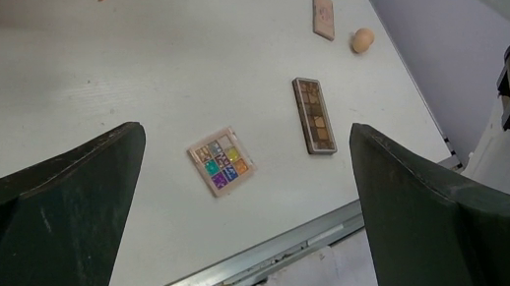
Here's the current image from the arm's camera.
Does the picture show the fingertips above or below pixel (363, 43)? below
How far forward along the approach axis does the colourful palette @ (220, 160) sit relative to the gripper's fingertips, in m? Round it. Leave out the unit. 0.16
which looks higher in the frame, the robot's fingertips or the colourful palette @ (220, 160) the robot's fingertips
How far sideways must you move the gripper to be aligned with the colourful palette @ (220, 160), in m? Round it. left: 0.05
